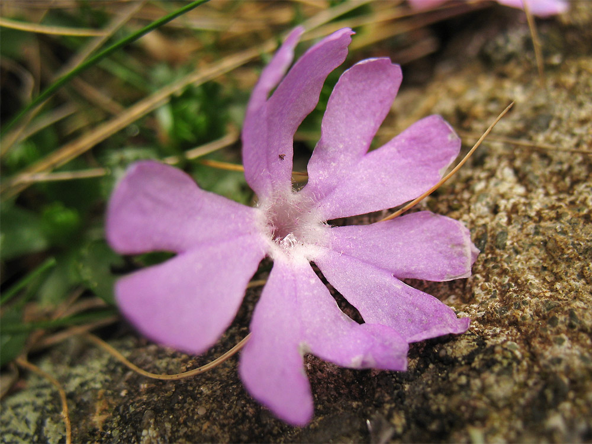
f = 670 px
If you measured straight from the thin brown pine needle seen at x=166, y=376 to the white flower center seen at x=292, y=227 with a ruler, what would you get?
About 14 mm.
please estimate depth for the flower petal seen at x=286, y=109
About 47 mm.
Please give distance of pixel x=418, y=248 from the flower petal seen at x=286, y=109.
About 14 mm.
